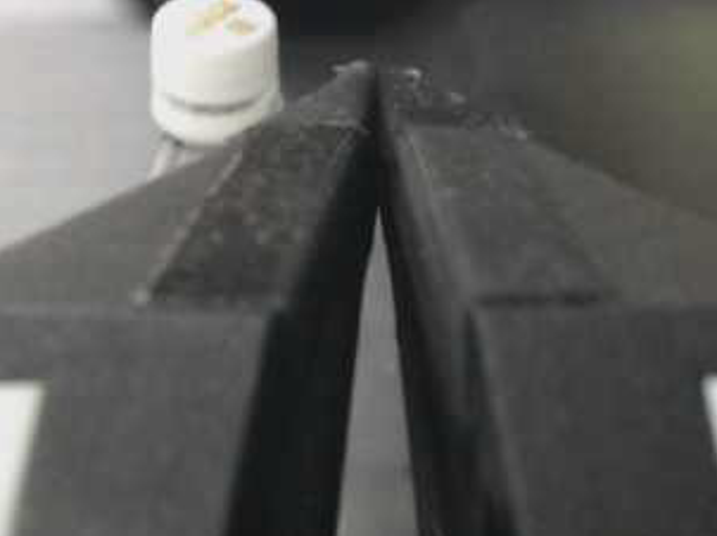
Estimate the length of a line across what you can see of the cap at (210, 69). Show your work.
True size ~ 3.2 cm
Opposite edges: (151, 72), (279, 67)
Apparent size = sqrt((279 - 151)**2 + (72 - 67)**2) = 128 px
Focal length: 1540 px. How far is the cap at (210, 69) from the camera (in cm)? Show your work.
Depth = focal length * true size / apparent size = 1540 * 3.2 / 128 = 38.5 cm
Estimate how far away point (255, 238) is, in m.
0.102
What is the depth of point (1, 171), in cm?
69.0
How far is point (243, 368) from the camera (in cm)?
8.4
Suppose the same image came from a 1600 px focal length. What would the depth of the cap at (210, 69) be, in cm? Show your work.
Depth = focal length * true size / apparent size = 1600 * 3.2 / 128 = 40.0 cm
